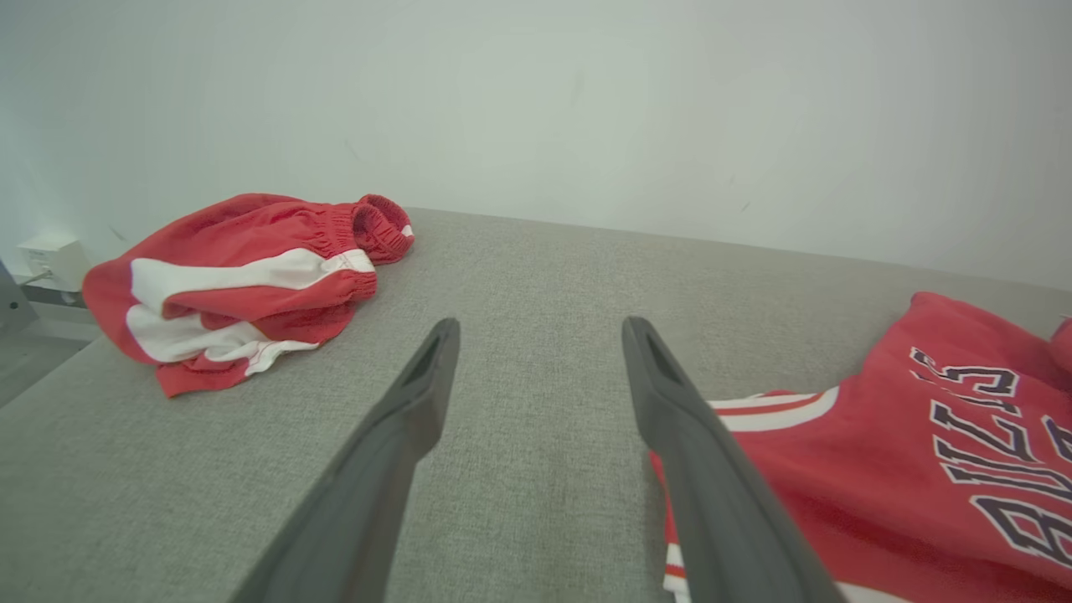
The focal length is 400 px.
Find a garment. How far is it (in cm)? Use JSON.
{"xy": [236, 290], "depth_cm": 21.1}
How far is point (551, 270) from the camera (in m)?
0.342
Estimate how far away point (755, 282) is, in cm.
35.5
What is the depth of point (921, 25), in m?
0.461
